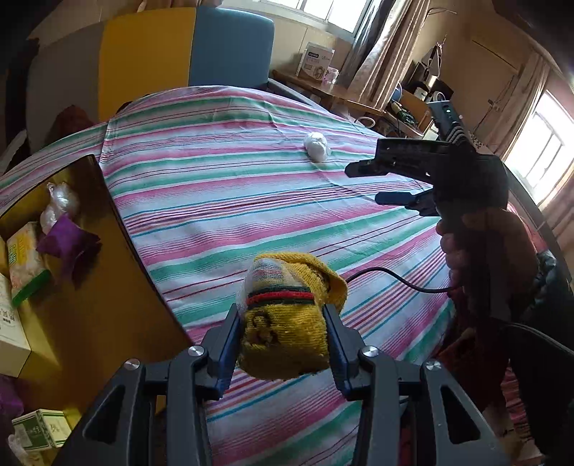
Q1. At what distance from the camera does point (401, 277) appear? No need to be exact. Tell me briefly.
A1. 26 cm or so.

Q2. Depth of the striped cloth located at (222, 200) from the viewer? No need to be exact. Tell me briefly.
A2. 25 cm from the camera.

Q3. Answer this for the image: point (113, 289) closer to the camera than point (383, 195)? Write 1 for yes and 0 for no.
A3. 1

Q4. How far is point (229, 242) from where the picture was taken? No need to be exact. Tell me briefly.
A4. Roughly 22 cm from the viewpoint.

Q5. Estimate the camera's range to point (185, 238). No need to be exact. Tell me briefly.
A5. The depth is 21 cm.

